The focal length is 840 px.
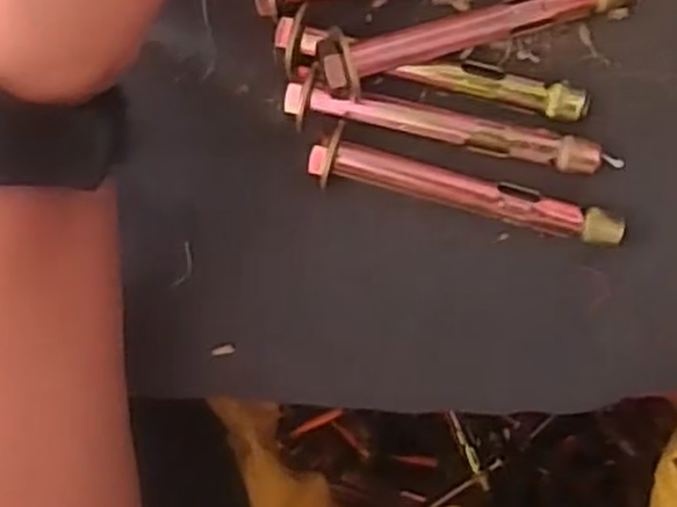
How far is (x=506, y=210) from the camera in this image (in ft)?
0.912

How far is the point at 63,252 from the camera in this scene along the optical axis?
9.04 inches

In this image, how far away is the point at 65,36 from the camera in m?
0.194

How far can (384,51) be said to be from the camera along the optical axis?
0.894 ft

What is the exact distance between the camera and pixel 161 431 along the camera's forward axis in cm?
47.1

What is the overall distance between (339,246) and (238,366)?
0.184 ft

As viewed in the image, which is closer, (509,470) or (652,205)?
(652,205)

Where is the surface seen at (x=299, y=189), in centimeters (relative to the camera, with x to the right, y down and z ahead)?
(-1.4, -2.2, 29.6)

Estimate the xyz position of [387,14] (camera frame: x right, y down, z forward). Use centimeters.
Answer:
(1.7, -8.1, 28.6)

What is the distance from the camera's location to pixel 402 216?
0.966ft

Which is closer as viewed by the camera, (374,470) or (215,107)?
(215,107)

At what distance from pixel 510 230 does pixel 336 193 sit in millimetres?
61

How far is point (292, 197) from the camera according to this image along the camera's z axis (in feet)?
0.971

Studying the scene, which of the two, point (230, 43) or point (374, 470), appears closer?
point (230, 43)

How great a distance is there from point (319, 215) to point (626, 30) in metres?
0.120

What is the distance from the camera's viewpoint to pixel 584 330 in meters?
0.292

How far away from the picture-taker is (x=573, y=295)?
290mm

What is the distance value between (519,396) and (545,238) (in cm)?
5.9

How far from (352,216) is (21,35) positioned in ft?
0.447

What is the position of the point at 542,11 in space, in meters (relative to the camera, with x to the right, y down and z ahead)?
(0.066, -0.079, 0.273)

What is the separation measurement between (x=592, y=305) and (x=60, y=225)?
0.572ft
